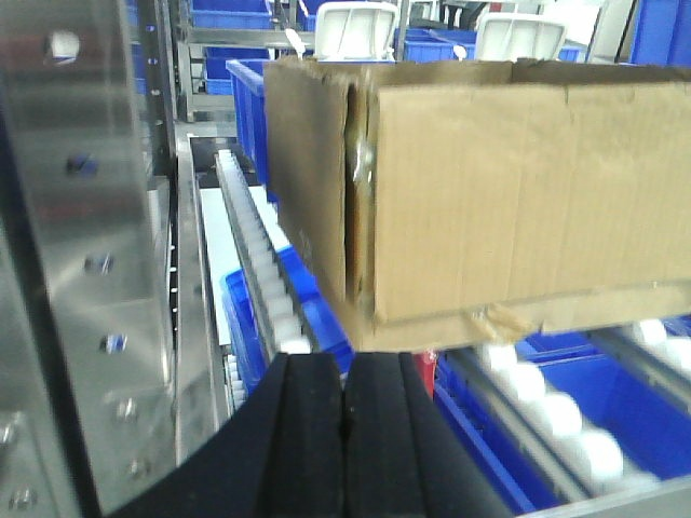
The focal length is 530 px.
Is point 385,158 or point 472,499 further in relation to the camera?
point 385,158

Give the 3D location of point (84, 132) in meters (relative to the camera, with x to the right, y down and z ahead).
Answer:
(-0.103, -0.043, 0.223)

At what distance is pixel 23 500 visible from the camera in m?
0.290

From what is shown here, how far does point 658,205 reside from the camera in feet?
1.253

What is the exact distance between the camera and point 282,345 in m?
0.415

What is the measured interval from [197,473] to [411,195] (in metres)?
0.261

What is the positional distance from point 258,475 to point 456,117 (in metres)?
0.271

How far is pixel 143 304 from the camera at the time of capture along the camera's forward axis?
26.6cm

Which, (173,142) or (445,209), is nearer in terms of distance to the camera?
(445,209)

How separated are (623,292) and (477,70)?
362 millimetres

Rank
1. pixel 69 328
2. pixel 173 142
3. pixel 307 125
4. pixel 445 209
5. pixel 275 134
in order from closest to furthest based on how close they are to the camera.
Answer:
pixel 69 328 < pixel 445 209 < pixel 307 125 < pixel 275 134 < pixel 173 142

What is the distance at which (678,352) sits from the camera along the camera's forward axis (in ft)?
1.358

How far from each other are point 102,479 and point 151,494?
0.282 m

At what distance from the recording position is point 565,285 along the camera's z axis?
1.256 ft

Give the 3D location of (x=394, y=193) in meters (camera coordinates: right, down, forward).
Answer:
(0.037, -0.025, 0.315)

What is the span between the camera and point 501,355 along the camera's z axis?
0.393 metres

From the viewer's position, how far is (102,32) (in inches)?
8.24

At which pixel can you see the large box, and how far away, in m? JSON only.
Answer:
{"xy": [486, 182], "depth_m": 0.329}
